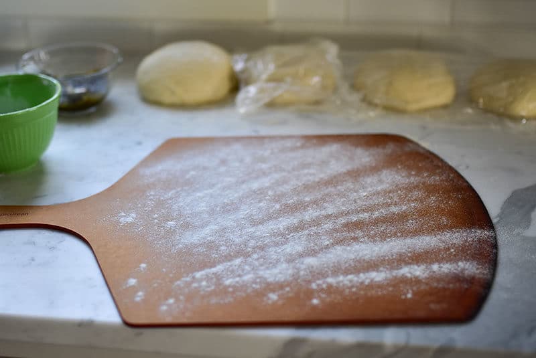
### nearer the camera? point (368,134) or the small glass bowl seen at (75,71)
point (368,134)

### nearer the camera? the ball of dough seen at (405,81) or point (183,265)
point (183,265)

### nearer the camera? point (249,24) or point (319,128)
point (319,128)

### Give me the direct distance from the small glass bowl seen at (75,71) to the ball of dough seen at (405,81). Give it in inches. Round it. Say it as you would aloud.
eighteen inches

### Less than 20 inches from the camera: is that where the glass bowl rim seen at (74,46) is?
no

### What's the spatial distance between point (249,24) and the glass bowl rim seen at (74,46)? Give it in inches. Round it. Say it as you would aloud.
ten inches

